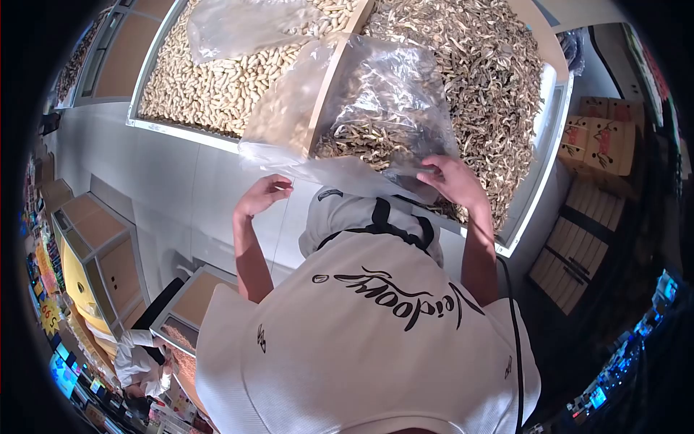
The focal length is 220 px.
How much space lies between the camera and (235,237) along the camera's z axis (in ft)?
1.306

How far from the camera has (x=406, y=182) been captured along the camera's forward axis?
593 mm

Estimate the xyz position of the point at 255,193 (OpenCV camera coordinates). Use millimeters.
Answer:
(-209, -76, 407)

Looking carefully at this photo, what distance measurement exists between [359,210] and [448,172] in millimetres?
188

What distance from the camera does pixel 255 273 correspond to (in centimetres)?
41.0

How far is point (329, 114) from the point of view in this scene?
457 mm

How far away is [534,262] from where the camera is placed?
6.090 ft

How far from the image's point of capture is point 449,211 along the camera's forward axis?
63.0cm

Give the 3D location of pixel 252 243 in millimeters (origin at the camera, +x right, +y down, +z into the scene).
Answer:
(-222, 25, 418)

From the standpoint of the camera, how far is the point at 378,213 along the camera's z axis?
42.4 centimetres

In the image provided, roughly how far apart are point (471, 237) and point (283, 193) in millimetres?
399

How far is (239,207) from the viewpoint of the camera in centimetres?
39.5

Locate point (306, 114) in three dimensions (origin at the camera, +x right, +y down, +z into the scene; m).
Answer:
(-0.133, -0.293, 0.488)

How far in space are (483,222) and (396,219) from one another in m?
0.171

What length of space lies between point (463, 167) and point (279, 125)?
0.458 meters

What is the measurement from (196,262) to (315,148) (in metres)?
2.055

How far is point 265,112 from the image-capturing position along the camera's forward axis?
49.1 centimetres
